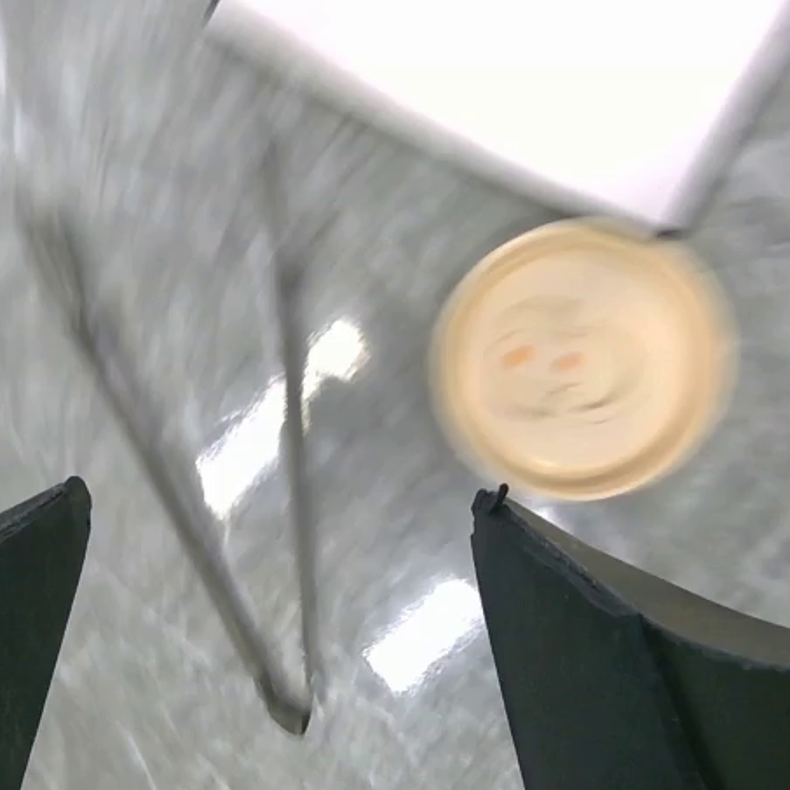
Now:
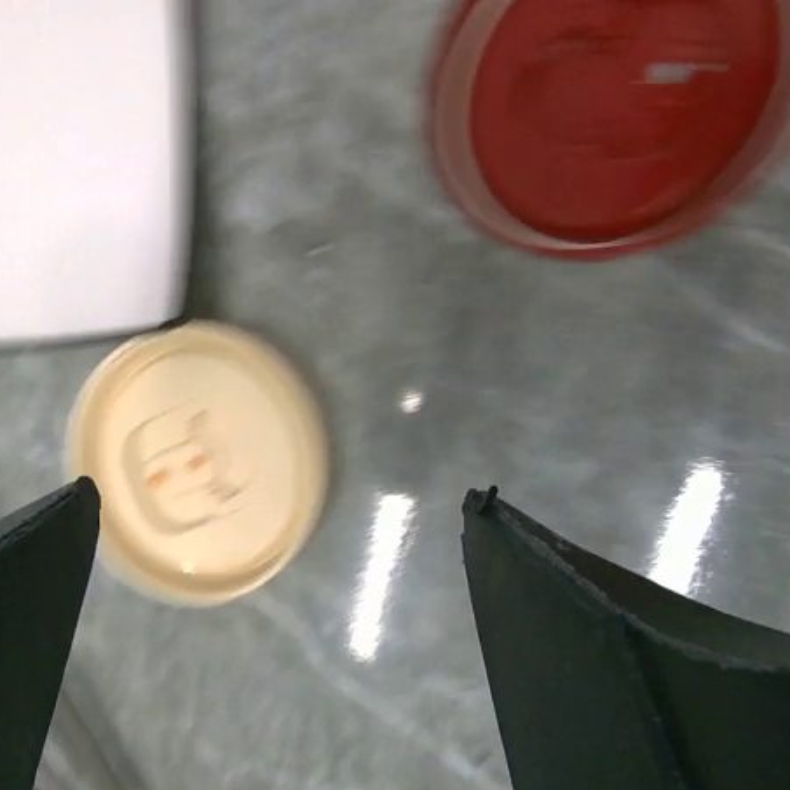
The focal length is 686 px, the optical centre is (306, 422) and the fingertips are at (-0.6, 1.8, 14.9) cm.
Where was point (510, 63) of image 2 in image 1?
out of view
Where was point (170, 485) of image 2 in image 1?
[524, 367]
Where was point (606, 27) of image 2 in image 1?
out of view
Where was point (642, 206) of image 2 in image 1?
out of view
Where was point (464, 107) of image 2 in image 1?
out of view
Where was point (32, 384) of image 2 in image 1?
[422, 194]
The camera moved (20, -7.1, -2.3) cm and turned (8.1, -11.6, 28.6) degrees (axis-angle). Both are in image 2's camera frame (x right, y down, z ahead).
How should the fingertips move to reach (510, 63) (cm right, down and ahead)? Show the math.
Match in image 1: out of view, so can't triangulate
Estimated depth ≈ 23.5 cm
Right of the camera ≈ 7.1 cm
Down from the camera ≈ -12.5 cm
Offset = (right, down, depth) - fingertips = (7.1, -12.5, 23.5) - (-0.6, 1.8, 14.9) = (7.7, -14.3, 8.6) cm
Between the fingers? no
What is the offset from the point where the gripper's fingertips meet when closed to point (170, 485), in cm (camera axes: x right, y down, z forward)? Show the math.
Match in image 1: (524, 367)
Lens distortion: small
Without the rotation = (524, 367) rotated by (-8.1, 11.6, -28.6) degrees = (645, 319)
Disparity in x = 645 - 170 = 475 px
Pixels from centre = 645 - 306 = 339 px
Depth = (focal length · move right - pixels from centre · move ahead) / disparity = (686 · 20 - 339 · (-2.3)) / 475 = (13720 - (-779.7)) / 475 = 14499.7 / 475 = 30.5 cm
Right of the camera = (x - centre x) · depth / focal length = (170 - 306) · 30.5 / 686 = -6.0 cm
Down from the camera = (y - centre y) · depth / focal length = (485 - 422) · 30.5 / 686 = 2.8 cm
Offset = (right, down, depth) - fingertips = (-6.0, 2.8, 30.5) - (-0.6, 1.8, 14.9) = (-5.4, 1.0, 15.6) cm
Between the fingers? no
